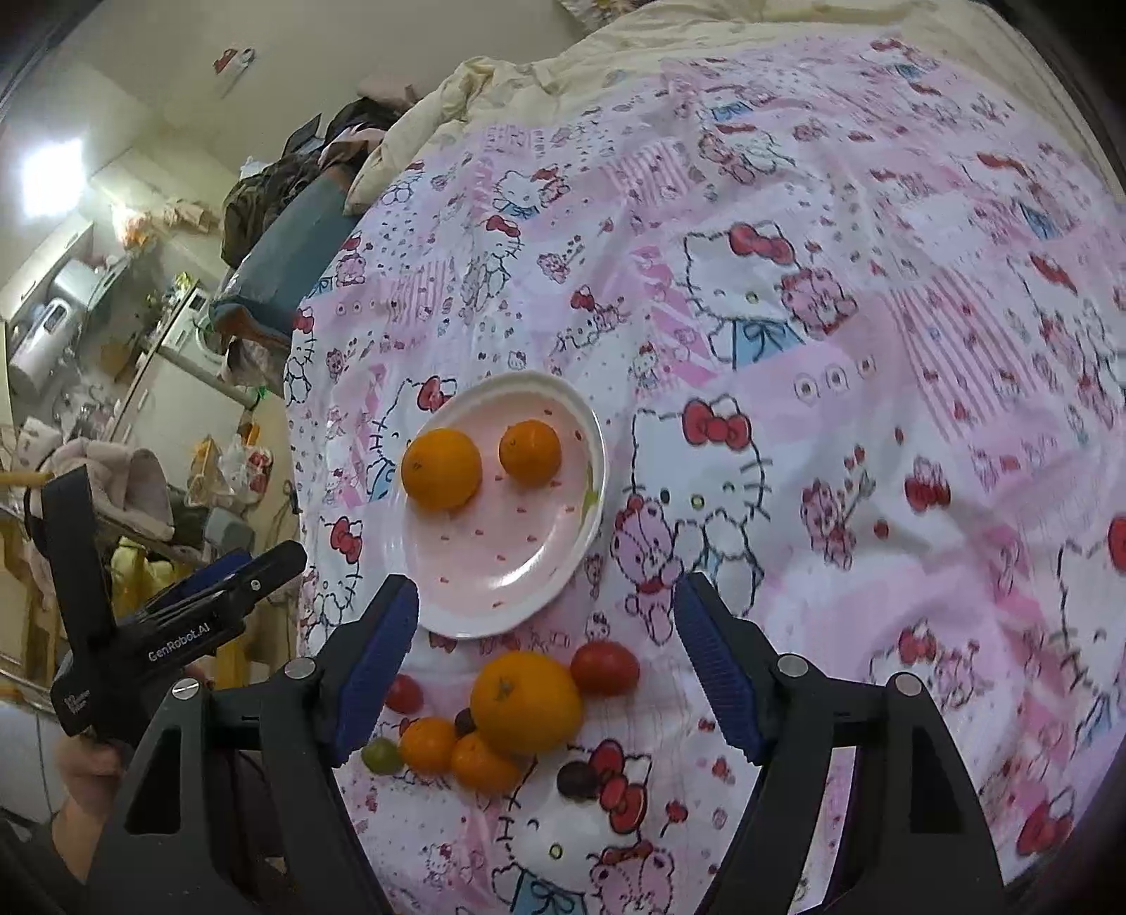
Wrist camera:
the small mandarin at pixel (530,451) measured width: 4cm
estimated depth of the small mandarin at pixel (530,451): 29cm
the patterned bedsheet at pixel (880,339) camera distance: 19cm
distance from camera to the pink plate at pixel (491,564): 30cm
